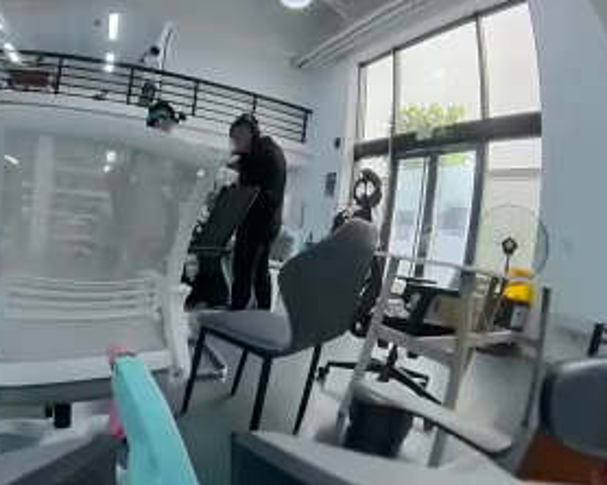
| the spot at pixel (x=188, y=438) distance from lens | 0.94m |
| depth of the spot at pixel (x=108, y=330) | 0.55m |
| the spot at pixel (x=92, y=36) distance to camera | 4.51m |
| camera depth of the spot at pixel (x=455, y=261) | 4.52m |
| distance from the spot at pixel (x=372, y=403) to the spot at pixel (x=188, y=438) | 1.00m |
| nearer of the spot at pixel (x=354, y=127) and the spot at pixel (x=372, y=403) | The spot at pixel (x=372, y=403) |
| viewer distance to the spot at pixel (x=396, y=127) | 5.42m |
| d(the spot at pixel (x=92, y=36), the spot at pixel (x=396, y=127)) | 5.38m |
